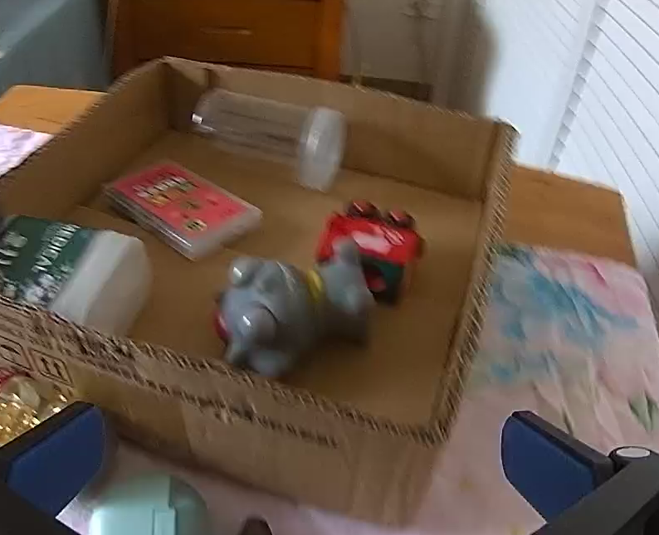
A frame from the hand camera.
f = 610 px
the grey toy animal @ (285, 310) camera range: 271 millimetres.
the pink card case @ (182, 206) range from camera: 356 millimetres.
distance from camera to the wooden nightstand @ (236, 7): 1097 millimetres.
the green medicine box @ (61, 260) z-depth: 277 millimetres.
